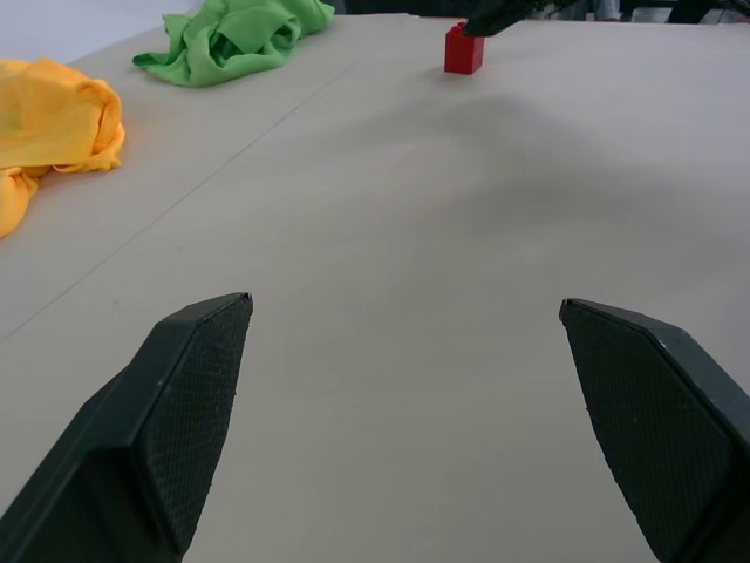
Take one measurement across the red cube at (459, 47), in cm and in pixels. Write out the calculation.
Physical span ≈ 3.9 cm
Edges: (444, 46), (482, 50)
Span in pixels = √((482 - 444)² + (50 - 46)²) = 38 px
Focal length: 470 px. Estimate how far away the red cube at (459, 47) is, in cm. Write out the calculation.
Depth = focal length · physical span / span in pixels = 470 · 3.9 / 38 = 48.2 cm
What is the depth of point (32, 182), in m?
0.37
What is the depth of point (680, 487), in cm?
6.5
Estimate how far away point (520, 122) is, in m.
0.38
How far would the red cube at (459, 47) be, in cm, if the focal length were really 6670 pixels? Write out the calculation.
Depth = focal length · physical span / span in pixels = 6670 · 3.9 / 38 = 684.6 cm
